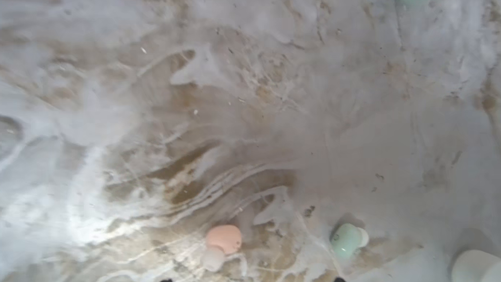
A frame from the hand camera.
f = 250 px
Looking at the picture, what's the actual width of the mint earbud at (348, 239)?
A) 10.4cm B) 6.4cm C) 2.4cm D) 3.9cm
C) 2.4cm
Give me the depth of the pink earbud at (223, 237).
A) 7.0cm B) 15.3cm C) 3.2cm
B) 15.3cm
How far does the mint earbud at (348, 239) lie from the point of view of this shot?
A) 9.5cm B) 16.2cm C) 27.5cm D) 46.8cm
B) 16.2cm
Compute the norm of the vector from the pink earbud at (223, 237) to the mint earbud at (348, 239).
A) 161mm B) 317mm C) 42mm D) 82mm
D) 82mm
